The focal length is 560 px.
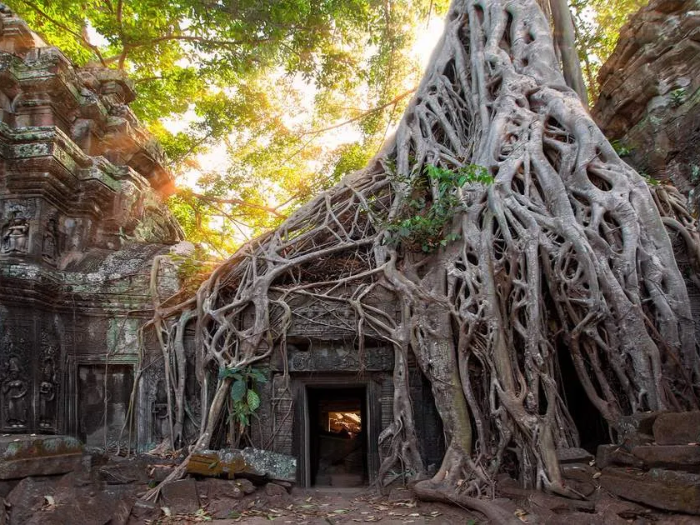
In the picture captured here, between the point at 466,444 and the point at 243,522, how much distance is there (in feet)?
5.82

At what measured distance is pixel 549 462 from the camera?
151 inches

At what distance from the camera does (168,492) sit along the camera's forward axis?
166 inches

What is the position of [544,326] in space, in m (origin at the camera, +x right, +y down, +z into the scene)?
(1.53, 0.50, 4.45)

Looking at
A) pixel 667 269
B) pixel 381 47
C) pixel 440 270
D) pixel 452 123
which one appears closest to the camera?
pixel 667 269

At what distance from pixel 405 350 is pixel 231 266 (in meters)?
2.08

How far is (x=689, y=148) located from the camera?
225 inches

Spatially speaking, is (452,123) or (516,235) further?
(452,123)

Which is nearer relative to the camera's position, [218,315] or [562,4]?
[218,315]

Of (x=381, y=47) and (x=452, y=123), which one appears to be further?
(x=381, y=47)

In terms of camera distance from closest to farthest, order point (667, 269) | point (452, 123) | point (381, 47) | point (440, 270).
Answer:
point (667, 269)
point (440, 270)
point (452, 123)
point (381, 47)

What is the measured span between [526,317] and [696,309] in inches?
55.5

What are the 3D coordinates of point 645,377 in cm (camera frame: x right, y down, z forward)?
(204, 79, 394)

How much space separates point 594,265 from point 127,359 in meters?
4.35

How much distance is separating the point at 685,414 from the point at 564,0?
19.6 ft

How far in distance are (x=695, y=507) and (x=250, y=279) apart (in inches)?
160

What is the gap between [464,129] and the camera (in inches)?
250

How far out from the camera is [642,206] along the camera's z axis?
14.8 ft

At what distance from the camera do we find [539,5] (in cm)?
655

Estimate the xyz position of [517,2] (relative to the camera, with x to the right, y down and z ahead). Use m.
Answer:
(1.89, -2.95, 6.43)

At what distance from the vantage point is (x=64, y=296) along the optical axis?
5.54 meters

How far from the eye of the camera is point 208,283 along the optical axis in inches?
220

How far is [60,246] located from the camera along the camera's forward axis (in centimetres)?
605
